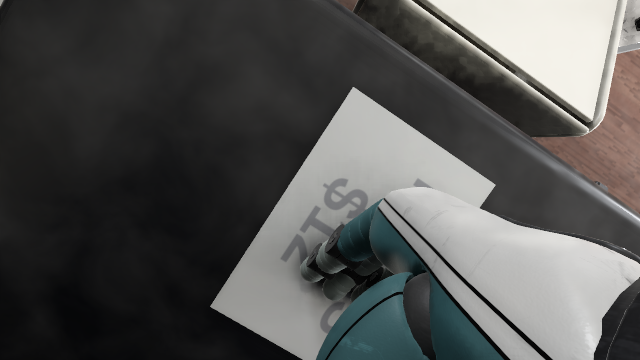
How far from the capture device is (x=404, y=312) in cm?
8.4

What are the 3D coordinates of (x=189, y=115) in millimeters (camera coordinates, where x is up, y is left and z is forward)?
(35, 71, 208)

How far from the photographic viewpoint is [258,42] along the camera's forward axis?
0.204 metres

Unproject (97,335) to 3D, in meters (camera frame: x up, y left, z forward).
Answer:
(-0.091, 0.130, 0.223)

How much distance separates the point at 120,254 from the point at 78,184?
0.045 metres

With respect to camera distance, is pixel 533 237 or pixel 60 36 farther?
pixel 60 36

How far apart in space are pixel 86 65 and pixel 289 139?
0.113m

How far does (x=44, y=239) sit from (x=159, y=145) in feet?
0.275

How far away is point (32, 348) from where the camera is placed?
222 millimetres

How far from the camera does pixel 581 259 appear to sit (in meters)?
0.063

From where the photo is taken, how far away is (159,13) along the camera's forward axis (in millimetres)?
199

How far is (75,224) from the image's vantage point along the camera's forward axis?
21.3cm

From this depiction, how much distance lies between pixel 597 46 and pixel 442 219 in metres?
0.471

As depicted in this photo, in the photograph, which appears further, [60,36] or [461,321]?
[60,36]

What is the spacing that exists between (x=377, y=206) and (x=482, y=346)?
0.088 metres

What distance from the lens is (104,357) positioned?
0.225 m

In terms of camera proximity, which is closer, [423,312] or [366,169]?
[423,312]

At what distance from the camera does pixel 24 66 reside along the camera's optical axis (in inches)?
7.85

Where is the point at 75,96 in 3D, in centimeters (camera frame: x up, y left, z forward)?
(4.4, 13.0, 20.3)

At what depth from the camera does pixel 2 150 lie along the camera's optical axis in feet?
0.673

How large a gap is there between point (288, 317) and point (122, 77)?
6.40 inches
